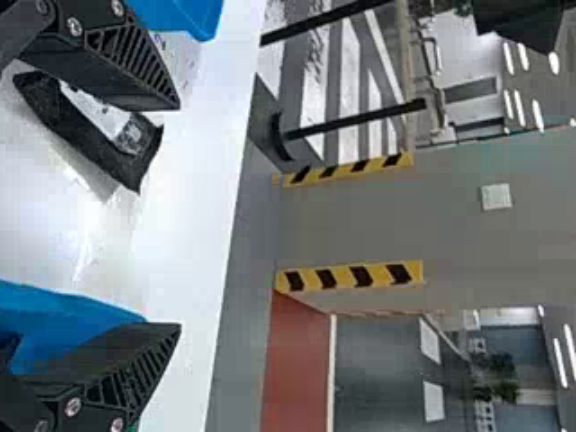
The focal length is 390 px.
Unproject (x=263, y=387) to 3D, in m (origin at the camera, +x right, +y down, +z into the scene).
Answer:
(-0.123, 0.900, 2.062)

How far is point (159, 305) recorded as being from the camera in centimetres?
43.7

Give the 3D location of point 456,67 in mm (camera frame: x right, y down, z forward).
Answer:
(4481, -3961, 9997)

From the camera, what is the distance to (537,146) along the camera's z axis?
176.0 centimetres

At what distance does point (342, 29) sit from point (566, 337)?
840.6 cm

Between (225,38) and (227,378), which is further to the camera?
(227,378)

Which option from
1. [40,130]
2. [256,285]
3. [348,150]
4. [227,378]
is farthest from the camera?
[348,150]

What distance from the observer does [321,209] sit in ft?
7.189

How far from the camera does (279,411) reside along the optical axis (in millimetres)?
2166

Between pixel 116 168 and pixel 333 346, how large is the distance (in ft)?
9.181

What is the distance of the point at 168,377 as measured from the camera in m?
0.432

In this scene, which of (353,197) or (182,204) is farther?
(353,197)

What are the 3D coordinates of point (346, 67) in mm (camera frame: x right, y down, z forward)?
(622, -1568, 4067)

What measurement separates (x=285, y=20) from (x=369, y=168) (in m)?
1.431

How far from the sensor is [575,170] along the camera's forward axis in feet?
5.368

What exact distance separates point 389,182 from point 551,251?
0.826 metres

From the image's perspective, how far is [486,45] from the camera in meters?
9.317

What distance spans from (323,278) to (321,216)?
34.7cm

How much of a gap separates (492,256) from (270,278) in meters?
1.114

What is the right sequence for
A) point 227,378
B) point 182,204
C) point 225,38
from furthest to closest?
point 227,378 → point 225,38 → point 182,204

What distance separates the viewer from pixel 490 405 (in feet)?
34.058

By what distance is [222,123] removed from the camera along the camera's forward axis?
0.578m
